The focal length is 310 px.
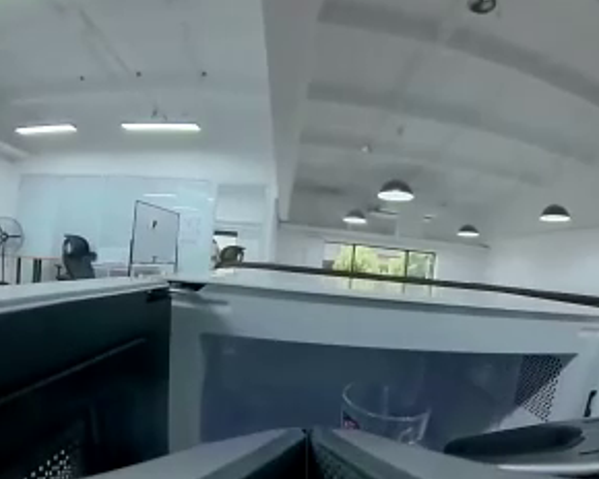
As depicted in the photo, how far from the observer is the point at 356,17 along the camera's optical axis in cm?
350.5

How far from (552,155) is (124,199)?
8968 millimetres

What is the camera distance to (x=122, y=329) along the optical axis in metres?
0.142

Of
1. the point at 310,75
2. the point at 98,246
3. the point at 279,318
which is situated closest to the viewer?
the point at 279,318

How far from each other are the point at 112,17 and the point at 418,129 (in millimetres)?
5304

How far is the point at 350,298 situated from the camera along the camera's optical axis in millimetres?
205

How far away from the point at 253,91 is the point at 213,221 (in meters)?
2.763

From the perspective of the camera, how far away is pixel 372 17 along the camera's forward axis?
347.3 cm

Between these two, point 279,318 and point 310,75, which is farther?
point 310,75

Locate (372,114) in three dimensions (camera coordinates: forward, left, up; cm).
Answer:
(553.4, -132.2, 231.2)

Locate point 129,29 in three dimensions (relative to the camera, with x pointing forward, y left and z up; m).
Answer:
(3.834, 2.422, 3.060)

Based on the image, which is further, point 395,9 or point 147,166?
point 147,166

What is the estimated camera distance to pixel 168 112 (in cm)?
627.0

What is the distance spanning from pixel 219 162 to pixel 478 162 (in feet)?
18.704

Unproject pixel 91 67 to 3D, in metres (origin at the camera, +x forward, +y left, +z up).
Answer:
(4.632, 3.577, 3.079)

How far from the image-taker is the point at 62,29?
3.605 metres

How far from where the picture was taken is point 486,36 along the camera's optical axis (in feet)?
10.819

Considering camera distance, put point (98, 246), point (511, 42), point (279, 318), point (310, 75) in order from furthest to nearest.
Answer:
point (98, 246) → point (310, 75) → point (511, 42) → point (279, 318)

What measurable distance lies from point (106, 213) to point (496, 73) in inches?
296.03

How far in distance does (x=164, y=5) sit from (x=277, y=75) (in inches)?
111.28

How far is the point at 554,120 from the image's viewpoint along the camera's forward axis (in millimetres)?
4395

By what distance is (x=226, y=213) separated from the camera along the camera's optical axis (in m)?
6.956

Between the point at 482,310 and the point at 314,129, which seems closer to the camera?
the point at 482,310
